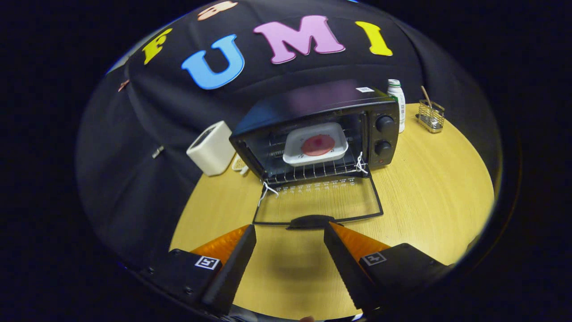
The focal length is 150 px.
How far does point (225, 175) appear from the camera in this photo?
0.523m

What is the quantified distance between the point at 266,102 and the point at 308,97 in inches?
5.44

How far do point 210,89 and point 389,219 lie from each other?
88.6cm

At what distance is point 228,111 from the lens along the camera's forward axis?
2.181ft

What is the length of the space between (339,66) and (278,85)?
0.315 m

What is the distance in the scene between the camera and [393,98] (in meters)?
0.294

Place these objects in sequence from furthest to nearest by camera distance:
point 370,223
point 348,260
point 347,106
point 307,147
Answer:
point 307,147
point 370,223
point 347,106
point 348,260

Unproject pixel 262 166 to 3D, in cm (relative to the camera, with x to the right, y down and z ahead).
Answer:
(-6.5, -0.2, 35.4)

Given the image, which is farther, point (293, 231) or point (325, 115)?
point (293, 231)

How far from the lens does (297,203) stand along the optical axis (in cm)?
33.5

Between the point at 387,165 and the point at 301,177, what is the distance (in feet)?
0.735

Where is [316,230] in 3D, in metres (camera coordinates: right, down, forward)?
(0.055, 0.151, 0.271)

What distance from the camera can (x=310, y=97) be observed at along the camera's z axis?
284 millimetres

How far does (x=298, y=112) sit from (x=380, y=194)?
25.9 cm

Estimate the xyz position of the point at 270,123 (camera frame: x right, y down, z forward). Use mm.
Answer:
(-35, -89, 250)

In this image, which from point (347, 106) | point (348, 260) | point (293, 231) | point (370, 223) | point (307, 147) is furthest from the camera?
point (307, 147)

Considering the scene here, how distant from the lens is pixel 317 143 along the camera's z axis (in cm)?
34.3

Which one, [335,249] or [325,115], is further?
[325,115]

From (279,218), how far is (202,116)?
2.347ft

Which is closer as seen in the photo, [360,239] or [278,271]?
[360,239]

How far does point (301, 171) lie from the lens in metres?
0.332

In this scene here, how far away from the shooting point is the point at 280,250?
26.1cm

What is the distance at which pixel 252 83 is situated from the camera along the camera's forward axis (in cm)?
56.3
